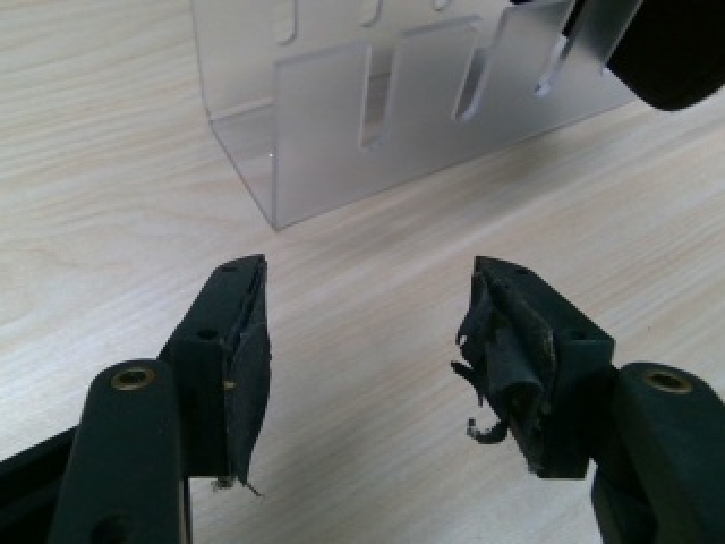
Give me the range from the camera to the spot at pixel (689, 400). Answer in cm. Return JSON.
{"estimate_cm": 6.6}
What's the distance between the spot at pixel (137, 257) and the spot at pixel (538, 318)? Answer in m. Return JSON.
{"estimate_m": 0.135}
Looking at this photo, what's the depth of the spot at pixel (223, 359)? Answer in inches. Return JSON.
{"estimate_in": 2.9}
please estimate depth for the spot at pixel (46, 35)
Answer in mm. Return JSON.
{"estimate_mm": 222}
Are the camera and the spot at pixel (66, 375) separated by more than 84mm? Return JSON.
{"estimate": true}
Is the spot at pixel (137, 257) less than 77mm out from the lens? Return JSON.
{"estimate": false}
